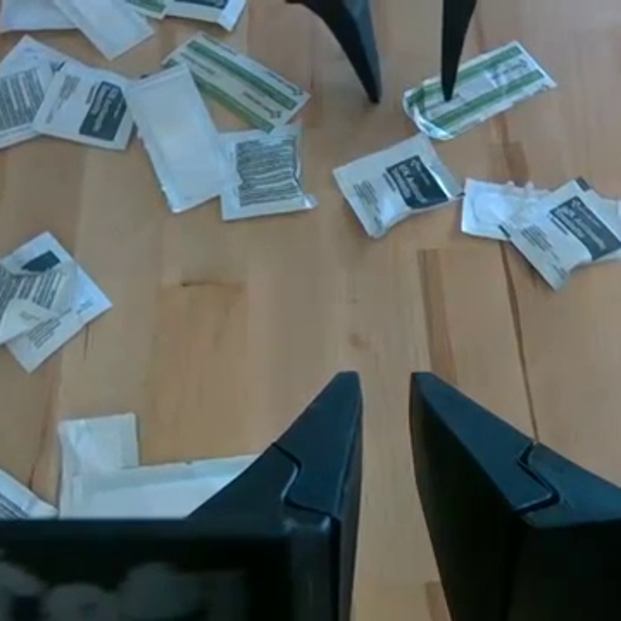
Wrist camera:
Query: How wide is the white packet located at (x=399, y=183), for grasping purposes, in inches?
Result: 2.2
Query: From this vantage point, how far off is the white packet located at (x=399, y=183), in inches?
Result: 12.0
